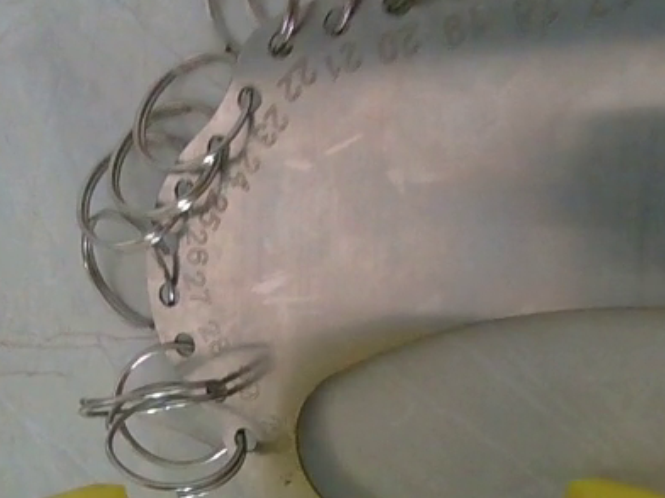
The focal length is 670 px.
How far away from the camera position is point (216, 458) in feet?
0.399

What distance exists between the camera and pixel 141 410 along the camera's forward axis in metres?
0.128

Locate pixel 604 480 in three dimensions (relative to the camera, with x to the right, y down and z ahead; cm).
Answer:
(3.7, 3.2, 9.0)

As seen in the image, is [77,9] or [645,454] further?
[77,9]

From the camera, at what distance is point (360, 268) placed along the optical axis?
0.106 m

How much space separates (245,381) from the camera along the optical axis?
0.385ft

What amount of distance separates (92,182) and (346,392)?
0.064 meters

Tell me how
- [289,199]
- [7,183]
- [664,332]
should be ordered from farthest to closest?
[7,183] > [289,199] > [664,332]

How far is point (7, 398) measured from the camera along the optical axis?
0.474ft

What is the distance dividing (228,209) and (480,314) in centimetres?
4.7

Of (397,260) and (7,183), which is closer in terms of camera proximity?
(397,260)

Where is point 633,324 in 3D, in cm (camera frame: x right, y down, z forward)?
(4.1, 1.0, 9.0)

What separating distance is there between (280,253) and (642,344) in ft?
0.187

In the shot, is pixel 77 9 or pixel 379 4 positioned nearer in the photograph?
pixel 379 4

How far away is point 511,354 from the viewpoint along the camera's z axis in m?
0.097

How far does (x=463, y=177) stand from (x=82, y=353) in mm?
85

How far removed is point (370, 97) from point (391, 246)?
2.3 centimetres

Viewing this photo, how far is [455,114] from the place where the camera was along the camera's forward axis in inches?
3.86

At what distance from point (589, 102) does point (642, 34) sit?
1.0cm

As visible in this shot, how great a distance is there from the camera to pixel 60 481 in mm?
140

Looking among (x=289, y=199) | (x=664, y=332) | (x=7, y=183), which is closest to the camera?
(x=664, y=332)

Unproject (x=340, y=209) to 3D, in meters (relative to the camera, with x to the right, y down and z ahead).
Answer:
(0.001, -0.006, 0.107)

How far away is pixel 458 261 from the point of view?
9.9 cm
